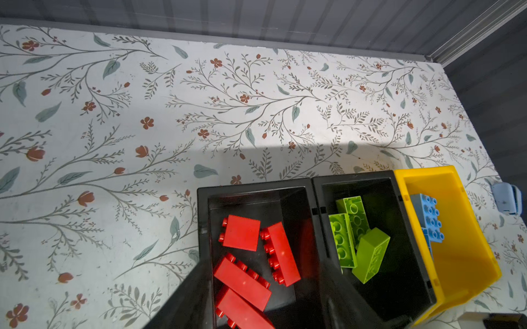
(1) If every pixel's y is replaced by the image height minus y, which side of the red lego at [286, 274] does the lime-green lego at [376, 239] land on, left or right?
Solution: right
(2) For an observer opposite the camera and looking at it, does the red lego at [286, 274] appear to the left of the lime-green lego at [376, 239]?
Solution: no
